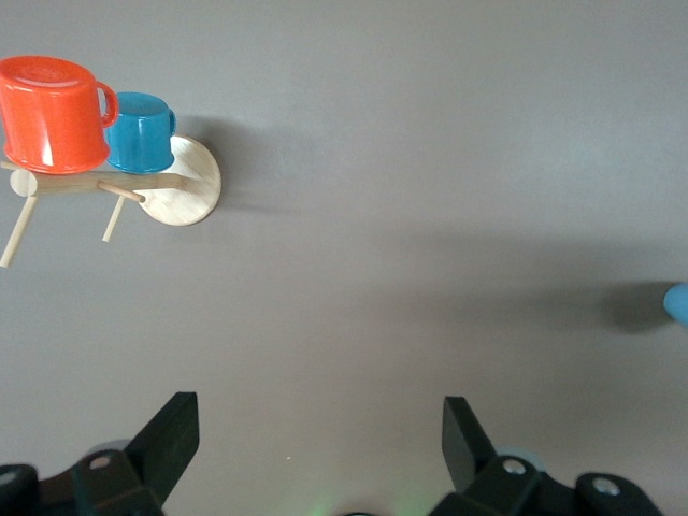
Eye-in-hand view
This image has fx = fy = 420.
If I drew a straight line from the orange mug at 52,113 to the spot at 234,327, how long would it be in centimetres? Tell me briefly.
Straight-line distance, the orange mug at 52,113 to the spot at 234,327: 40.6 cm.
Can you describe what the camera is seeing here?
Two mugs, one orange-red and one blue, are on a light wooden rack with pegs and a round base at the upper left, against a plain grey surface. Two black gripper fingers reach in from the bottom, and part of a light blue object shows at the right edge.
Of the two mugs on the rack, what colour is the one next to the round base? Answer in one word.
Blue
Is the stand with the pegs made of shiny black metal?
No, the stand looks like pale wood.
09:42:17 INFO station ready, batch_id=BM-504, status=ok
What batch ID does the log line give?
BM-504
